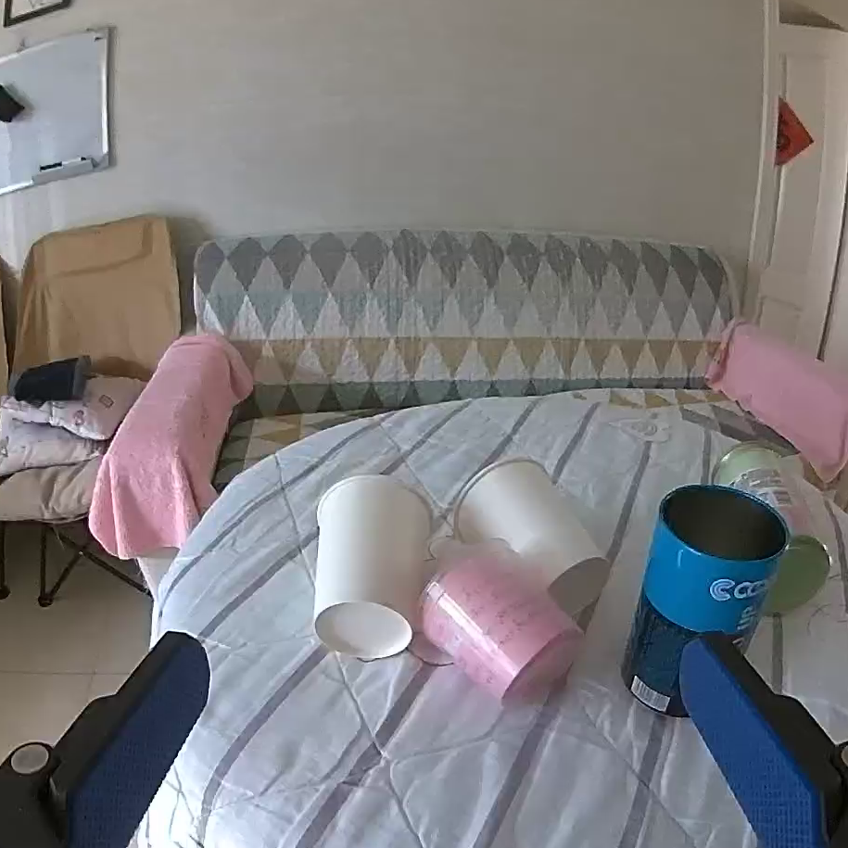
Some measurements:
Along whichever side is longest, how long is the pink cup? I make the pink cup about 8.2 centimeters.
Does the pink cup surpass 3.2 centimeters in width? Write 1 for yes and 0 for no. 1
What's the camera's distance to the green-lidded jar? Estimated at 37.0 centimeters.
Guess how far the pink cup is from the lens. 26.6 centimeters.
